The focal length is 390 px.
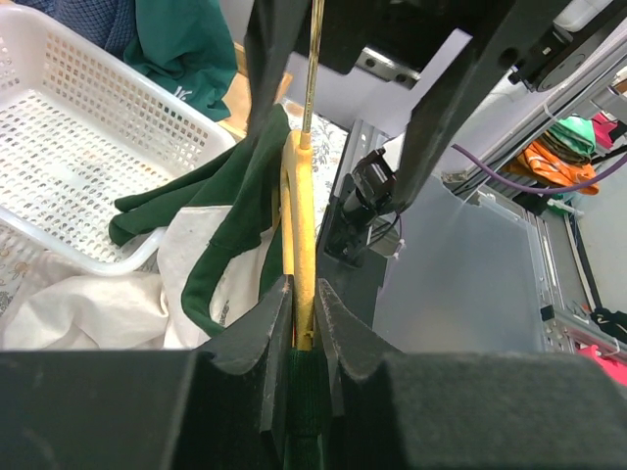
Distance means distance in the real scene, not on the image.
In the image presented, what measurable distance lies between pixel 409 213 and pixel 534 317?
1.081 feet

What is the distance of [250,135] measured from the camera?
16.9 cm

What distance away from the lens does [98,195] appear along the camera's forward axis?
1.677 feet

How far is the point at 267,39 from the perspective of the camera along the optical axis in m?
0.159

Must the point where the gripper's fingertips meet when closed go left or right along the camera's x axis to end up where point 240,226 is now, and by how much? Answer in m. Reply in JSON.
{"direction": "left", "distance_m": 0.040}

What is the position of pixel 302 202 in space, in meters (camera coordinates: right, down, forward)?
(-0.001, -0.013, 0.142)

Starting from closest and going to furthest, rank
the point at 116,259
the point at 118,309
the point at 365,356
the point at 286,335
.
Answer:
the point at 365,356
the point at 286,335
the point at 118,309
the point at 116,259

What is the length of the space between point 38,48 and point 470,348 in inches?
31.41

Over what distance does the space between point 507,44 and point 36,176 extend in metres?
0.538

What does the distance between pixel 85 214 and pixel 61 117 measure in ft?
0.558

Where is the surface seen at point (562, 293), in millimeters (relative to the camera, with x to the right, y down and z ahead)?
(589, 125, 871)

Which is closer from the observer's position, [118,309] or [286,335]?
[286,335]

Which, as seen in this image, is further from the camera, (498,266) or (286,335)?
(498,266)

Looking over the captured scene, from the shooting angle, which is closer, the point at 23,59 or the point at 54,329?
the point at 54,329

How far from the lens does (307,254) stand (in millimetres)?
135

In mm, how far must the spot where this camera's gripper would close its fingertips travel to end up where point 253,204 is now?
99

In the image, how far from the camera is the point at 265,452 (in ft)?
0.238

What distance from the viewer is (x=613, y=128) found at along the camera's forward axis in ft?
3.967

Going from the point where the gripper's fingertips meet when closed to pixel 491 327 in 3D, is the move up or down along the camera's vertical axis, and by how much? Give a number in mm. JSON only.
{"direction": "down", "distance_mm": 146}

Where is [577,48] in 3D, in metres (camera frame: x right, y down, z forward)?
(0.298, -0.208, 0.416)

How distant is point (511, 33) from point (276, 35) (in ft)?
0.332

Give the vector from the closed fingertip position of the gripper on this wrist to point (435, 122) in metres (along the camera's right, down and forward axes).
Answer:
(0.062, -0.072, 0.029)

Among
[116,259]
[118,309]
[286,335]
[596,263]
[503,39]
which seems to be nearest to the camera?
[286,335]

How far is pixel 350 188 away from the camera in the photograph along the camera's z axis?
0.716m

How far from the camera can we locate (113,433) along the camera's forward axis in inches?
1.15

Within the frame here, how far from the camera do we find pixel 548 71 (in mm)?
437

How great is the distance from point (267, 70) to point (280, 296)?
0.098 metres
